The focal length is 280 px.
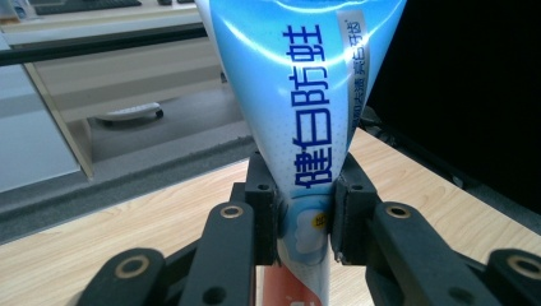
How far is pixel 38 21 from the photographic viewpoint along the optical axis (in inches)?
42.70

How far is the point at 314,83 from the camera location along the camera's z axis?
75mm

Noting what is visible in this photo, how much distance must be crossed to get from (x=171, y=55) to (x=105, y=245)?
1.18 m

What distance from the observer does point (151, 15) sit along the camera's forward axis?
3.780 ft

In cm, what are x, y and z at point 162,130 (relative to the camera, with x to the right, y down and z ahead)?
(-71.9, -15.0, 184.0)

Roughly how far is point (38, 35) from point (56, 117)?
0.38 m

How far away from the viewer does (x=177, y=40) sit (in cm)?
105.0

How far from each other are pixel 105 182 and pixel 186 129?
59.9 cm

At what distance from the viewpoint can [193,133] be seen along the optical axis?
5.891 ft

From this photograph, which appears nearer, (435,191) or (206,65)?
(435,191)

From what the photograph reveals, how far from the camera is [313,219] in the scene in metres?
0.09

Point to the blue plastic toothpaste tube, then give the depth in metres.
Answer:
(305, 96), 0.076 metres

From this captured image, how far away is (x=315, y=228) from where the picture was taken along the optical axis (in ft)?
0.29

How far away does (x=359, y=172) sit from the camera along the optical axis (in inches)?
3.37

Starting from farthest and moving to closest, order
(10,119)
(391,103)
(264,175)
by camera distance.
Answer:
(10,119)
(391,103)
(264,175)

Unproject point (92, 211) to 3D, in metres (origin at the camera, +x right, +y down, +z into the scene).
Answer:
(-0.829, 0.269, 1.279)

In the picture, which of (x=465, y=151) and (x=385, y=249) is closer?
(x=385, y=249)

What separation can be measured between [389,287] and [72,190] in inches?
65.80
